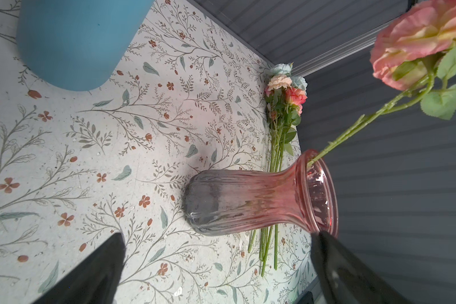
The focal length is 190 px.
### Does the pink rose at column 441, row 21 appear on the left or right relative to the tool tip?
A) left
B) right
B

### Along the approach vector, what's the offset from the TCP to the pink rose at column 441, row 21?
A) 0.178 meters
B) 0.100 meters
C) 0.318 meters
B

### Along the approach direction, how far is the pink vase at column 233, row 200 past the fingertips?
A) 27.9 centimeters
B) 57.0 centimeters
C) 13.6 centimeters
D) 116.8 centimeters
C

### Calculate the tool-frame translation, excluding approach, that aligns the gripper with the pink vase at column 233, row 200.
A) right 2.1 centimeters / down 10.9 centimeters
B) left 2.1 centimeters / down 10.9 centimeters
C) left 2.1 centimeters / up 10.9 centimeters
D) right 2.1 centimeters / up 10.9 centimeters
A

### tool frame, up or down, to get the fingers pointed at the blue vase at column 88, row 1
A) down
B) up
B

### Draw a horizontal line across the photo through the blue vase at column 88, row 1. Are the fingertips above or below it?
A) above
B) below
B

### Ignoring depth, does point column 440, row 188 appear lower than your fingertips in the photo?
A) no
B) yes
A

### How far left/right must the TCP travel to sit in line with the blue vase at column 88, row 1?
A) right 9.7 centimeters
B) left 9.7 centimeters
B

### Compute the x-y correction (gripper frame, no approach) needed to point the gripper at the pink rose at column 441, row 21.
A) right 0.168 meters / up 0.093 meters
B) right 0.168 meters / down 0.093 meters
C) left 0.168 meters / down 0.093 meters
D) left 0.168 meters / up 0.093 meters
A

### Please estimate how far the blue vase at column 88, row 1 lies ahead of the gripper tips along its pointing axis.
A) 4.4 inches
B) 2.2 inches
A

